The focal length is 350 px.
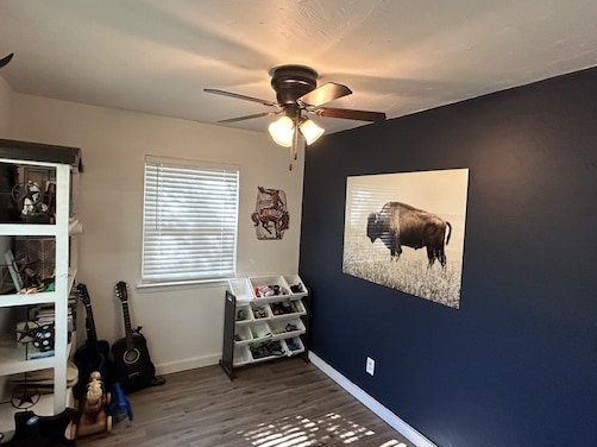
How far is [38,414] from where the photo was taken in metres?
2.17

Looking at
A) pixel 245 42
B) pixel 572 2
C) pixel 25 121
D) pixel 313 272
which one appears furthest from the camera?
pixel 313 272

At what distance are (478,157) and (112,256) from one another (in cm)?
292

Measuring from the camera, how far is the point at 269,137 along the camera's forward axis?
3640 millimetres

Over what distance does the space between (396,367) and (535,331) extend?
1153mm

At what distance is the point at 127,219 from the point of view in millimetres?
3088

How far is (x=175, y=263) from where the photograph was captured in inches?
131

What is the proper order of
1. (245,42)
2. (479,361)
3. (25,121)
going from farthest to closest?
(25,121)
(479,361)
(245,42)

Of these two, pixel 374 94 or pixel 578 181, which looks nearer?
pixel 578 181

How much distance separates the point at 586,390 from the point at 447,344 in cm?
79

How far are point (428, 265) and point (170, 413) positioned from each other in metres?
2.26

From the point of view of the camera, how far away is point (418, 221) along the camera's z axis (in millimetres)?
2556

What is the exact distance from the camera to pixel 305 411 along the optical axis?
2857 mm

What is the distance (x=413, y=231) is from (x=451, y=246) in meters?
0.33

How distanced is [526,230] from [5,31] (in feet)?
8.99

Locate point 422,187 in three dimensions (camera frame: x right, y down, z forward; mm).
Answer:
(899, -262, 2538)

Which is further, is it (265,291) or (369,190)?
(265,291)

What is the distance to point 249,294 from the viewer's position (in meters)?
3.52

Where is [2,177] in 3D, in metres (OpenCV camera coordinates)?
(-1.68, -0.26, 2.05)

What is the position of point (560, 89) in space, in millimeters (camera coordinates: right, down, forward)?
(1336, -681, 1775)

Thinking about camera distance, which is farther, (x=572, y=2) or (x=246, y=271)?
(x=246, y=271)

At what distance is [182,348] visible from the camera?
3417mm

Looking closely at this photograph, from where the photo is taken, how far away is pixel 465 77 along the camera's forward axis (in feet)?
6.18
